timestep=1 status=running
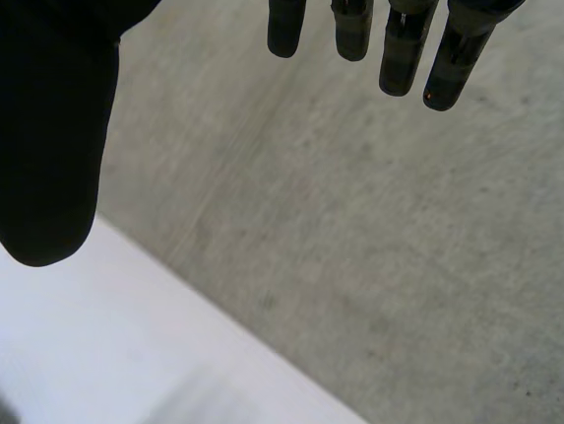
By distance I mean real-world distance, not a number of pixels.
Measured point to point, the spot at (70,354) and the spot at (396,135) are 57.1 cm apart.
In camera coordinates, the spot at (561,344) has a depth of 62.5 cm.
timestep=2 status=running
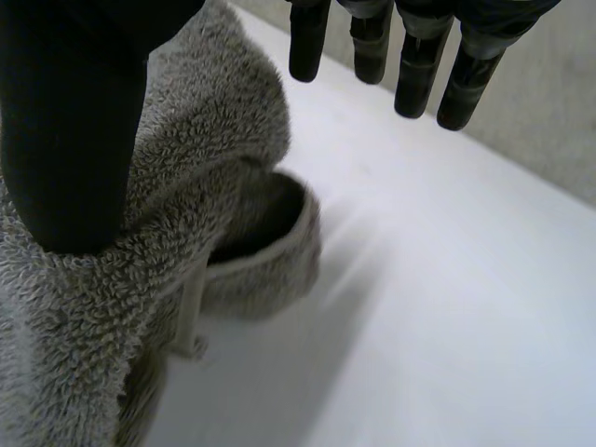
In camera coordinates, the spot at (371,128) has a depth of 49.4 cm.
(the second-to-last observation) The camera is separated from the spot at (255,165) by 72.0 cm.
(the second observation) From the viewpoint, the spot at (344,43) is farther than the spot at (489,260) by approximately 34.3 cm.
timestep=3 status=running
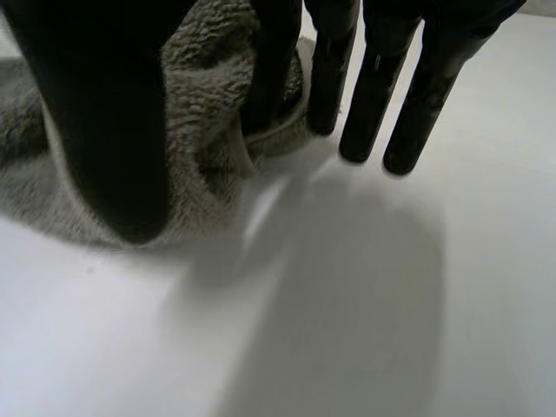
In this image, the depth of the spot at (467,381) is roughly 16.6 cm.
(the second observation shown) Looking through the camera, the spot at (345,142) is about 42.6 cm away.
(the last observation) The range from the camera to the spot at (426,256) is 20.6 cm.
